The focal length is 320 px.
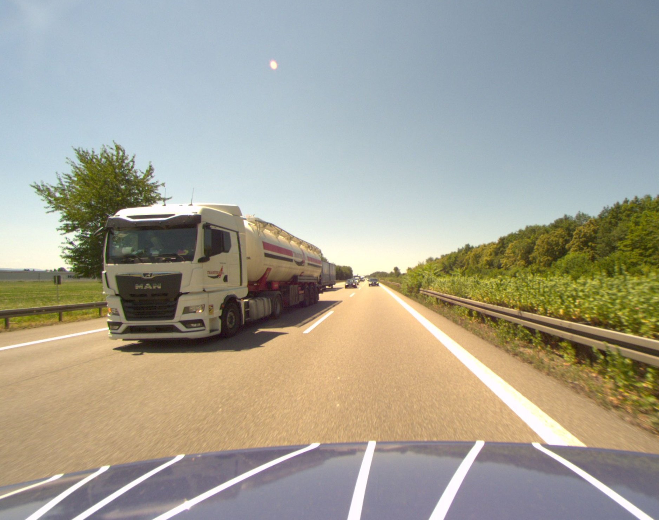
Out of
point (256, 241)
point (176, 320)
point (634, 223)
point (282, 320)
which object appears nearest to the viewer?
point (176, 320)

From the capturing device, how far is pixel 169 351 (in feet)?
27.0

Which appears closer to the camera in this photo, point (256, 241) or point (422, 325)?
point (422, 325)

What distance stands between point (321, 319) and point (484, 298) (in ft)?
21.0

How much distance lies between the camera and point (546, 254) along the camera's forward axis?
6480 centimetres

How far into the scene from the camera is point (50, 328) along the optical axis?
1405cm

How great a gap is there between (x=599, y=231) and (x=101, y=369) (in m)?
70.9

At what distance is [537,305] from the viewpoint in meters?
5.93

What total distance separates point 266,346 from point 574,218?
267ft

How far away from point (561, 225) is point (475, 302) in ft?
238

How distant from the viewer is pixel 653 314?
348 centimetres

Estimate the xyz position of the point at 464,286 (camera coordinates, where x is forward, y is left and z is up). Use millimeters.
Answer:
(11081, -4944, -974)

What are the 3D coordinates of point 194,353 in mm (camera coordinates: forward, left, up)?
(7920, 3122, -2231)

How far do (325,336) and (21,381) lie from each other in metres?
6.02

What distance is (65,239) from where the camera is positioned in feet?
82.9

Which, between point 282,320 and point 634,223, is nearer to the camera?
point 282,320

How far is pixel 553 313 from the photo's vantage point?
17.6 ft

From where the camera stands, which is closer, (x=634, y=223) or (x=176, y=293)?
(x=176, y=293)

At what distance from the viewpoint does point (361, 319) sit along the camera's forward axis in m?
12.3

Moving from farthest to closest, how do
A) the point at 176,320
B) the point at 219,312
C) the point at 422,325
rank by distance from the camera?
the point at 422,325 > the point at 219,312 > the point at 176,320

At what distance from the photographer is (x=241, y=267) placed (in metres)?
9.97

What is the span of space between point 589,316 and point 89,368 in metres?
9.24

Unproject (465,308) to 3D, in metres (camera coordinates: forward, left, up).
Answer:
(10.30, -4.68, -1.68)
